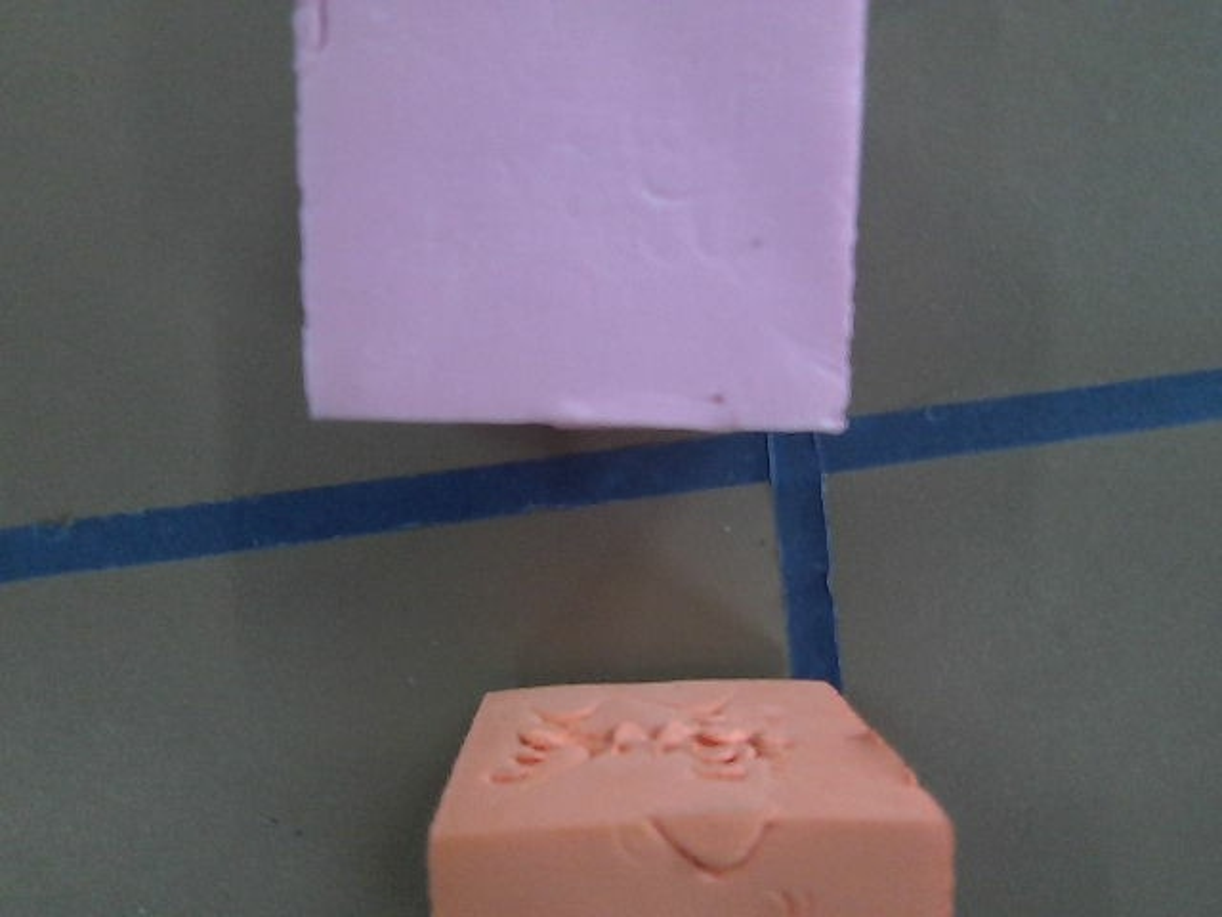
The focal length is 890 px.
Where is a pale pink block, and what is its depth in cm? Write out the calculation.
Pixel: (573, 211)
Edge pixels: (300, 216), (856, 216)
Apparent size = 856 - 300 = 556 px
Physical size ≈ 6.2 cm
Depth = focal length × physical size / apparent size = 890 × 6.2 / 556 = 9.9 cm
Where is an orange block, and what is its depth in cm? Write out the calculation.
Pixel: (688, 820)
Edge pixels: (442, 798), (932, 798)
Apparent size = 932 - 442 = 490 px
Physical size ≈ 6.3 cm
Depth = focal length × physical size / apparent size = 890 × 6.3 / 490 = 11.4 cm
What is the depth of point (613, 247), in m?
0.099
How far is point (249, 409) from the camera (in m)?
0.156
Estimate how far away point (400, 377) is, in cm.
10.0
